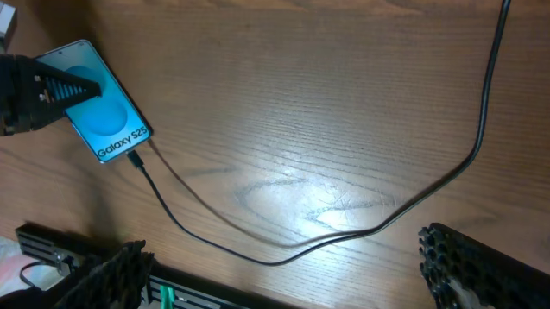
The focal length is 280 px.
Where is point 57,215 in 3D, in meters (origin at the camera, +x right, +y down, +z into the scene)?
(-0.391, 0.109, 0.496)

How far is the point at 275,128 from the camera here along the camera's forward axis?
31.4 cm

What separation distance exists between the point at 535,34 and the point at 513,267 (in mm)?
253

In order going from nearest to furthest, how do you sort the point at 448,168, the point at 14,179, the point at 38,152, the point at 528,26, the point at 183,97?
the point at 528,26 < the point at 448,168 < the point at 183,97 < the point at 38,152 < the point at 14,179

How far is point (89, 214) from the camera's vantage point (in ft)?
1.53

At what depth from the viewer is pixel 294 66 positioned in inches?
11.22

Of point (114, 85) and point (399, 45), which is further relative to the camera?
point (114, 85)

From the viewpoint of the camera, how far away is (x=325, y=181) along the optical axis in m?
0.32

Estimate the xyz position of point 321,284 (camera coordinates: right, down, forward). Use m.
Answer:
(0.061, 0.171, 0.368)

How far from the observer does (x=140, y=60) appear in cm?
33.6

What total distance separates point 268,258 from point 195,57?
272mm

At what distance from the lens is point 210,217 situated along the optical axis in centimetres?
38.7

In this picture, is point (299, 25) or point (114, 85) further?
point (114, 85)

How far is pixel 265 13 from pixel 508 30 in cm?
20.9

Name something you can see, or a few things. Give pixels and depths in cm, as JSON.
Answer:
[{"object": "small connector", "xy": [135, 160], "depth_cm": 38.2}]

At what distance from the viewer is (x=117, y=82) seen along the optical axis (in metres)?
0.36

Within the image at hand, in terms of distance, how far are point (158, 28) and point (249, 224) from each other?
0.862ft

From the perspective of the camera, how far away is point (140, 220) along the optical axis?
1.420 ft
